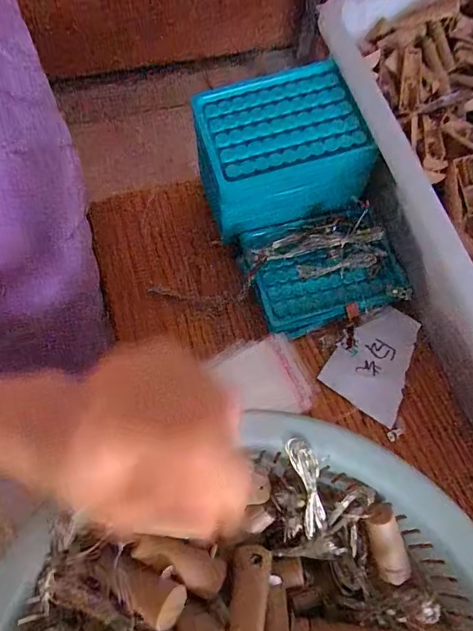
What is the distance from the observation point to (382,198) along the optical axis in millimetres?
372

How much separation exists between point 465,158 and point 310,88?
0.139m

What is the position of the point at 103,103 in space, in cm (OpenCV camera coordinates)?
(-27.5, -43.8, 92.6)

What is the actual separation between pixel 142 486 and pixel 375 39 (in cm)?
40.5

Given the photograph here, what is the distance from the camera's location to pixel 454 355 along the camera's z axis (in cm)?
36.4

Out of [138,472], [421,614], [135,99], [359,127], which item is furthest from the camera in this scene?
[135,99]

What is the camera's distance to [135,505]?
5.61 inches

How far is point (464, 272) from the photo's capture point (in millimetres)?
361

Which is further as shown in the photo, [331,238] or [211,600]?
[331,238]

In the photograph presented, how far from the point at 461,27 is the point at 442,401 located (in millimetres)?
309

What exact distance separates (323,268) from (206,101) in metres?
0.168

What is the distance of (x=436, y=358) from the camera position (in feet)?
1.220

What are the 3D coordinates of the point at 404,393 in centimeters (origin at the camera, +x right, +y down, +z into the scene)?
(14.3, 6.6, 37.9)

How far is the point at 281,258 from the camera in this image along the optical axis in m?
0.395

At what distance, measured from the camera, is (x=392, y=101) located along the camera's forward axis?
1.223 ft

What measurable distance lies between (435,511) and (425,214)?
0.232m

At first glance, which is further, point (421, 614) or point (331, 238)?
point (331, 238)

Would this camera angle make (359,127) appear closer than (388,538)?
No

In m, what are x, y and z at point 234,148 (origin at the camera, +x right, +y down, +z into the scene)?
(-0.002, -0.131, 0.354)

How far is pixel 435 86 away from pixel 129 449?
1.285ft

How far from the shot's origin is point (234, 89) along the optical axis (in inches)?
14.52

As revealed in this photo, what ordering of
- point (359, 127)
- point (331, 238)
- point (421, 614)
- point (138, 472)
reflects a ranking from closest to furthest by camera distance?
1. point (138, 472)
2. point (421, 614)
3. point (359, 127)
4. point (331, 238)

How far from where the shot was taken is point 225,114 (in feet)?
1.189
